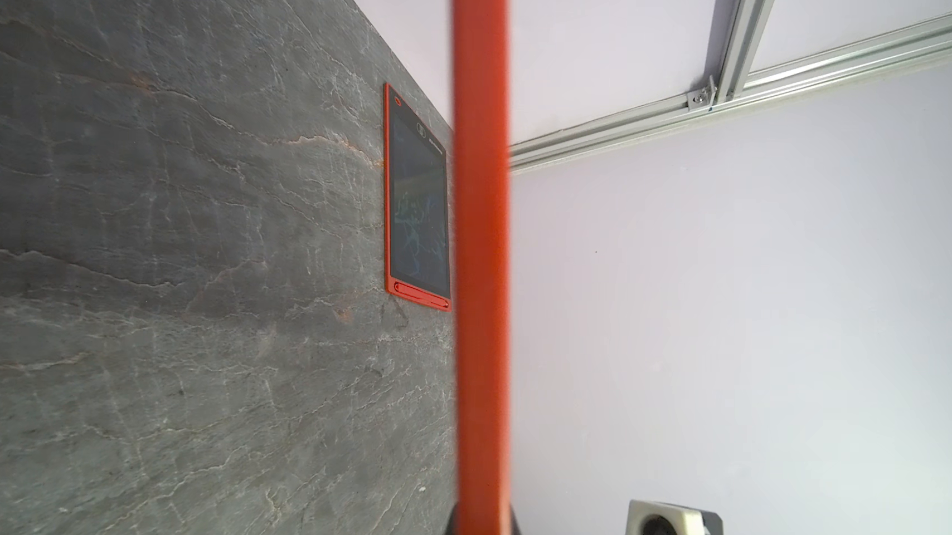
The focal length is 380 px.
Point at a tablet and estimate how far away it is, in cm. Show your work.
Location: (416, 162)
Opposite edges: (416, 115), (418, 303)
Size in pixels = √((418 - 416)² + (303 - 115)²) = 188 px
Actual size ≈ 22.4 cm
Depth = focal length · actual size / size in pixels = 380 · 22.4 / 188 = 45.3 cm
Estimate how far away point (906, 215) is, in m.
0.480
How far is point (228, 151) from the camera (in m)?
0.237
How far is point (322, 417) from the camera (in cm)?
28.7
